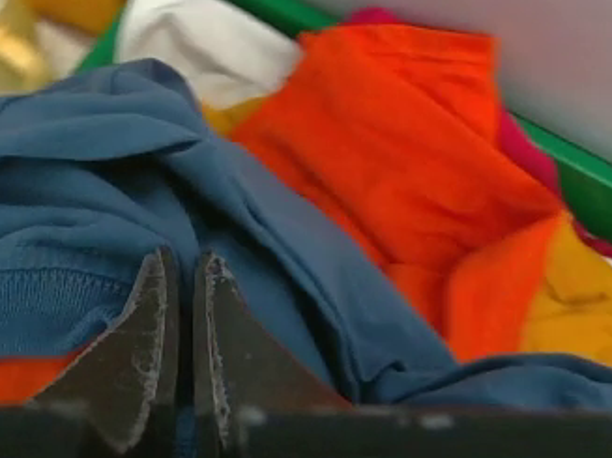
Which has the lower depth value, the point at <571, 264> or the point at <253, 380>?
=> The point at <253, 380>.
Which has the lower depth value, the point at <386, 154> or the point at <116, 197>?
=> The point at <116, 197>.
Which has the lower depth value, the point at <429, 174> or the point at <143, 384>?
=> The point at <143, 384>.
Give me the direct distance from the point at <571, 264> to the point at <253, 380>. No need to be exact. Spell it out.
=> Thirteen inches.
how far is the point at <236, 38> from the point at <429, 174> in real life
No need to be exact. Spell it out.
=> Five inches.
